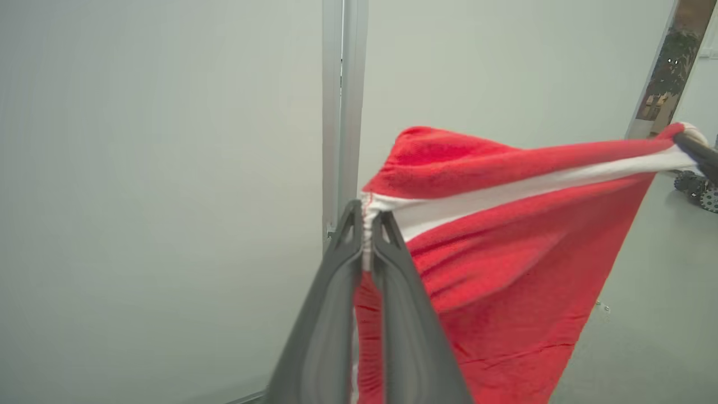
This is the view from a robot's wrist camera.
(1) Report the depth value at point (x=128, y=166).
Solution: I'd estimate 307 mm.
